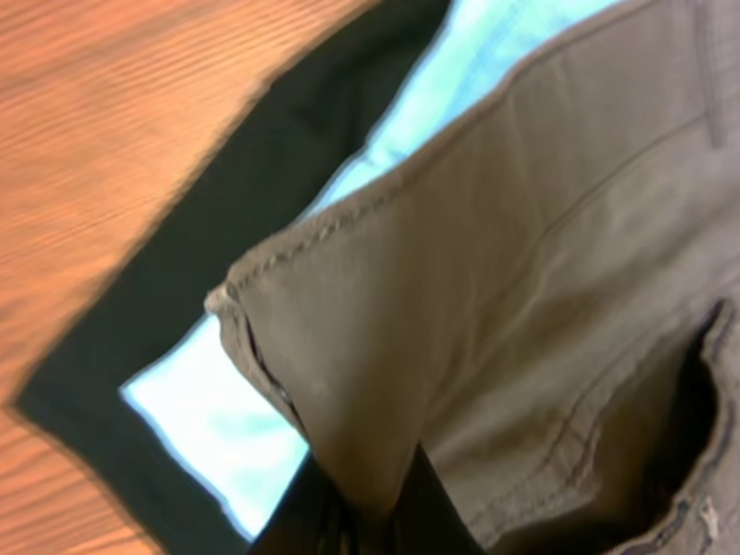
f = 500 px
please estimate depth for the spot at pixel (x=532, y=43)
about 7.6 inches
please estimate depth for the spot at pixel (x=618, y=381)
about 8.7 inches
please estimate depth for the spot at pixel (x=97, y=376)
about 8.7 inches
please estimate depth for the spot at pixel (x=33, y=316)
about 8.6 inches
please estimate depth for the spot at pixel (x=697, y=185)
about 8.1 inches
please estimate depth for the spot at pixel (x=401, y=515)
about 2.6 inches
